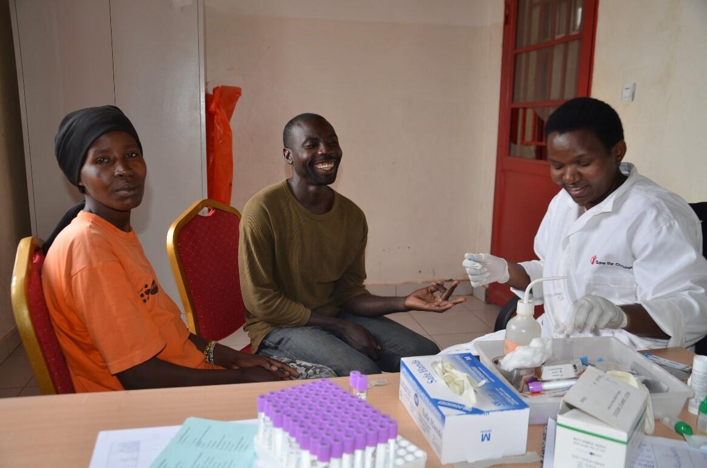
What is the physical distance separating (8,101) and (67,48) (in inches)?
19.8

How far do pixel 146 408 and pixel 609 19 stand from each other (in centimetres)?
293

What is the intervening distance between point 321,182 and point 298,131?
20 centimetres

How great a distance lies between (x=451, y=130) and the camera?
407 centimetres

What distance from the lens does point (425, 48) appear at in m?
3.91

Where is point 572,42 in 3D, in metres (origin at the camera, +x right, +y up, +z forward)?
(1.32, 1.16, 3.17)

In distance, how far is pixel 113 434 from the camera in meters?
0.96

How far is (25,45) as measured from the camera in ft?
9.62

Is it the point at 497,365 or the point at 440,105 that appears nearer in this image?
the point at 497,365

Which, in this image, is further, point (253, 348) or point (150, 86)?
point (150, 86)

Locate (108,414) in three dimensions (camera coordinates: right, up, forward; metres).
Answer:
(-0.48, -0.36, 1.04)

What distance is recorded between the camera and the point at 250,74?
12.0 ft

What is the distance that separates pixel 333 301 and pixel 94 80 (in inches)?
82.4

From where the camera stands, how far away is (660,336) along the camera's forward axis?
4.69 feet

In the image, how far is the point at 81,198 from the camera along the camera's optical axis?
126 inches

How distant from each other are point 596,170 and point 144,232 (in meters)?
2.68

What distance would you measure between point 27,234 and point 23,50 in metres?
1.10

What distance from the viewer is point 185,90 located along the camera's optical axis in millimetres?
3180

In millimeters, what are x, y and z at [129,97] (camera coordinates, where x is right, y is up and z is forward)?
(-1329, 811, 3117)

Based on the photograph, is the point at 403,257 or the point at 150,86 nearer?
the point at 150,86

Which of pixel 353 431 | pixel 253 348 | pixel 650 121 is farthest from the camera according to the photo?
pixel 650 121

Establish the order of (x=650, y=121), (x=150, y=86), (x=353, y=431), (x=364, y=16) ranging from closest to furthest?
(x=353, y=431) < (x=650, y=121) < (x=150, y=86) < (x=364, y=16)

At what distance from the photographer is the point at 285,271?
1.89m
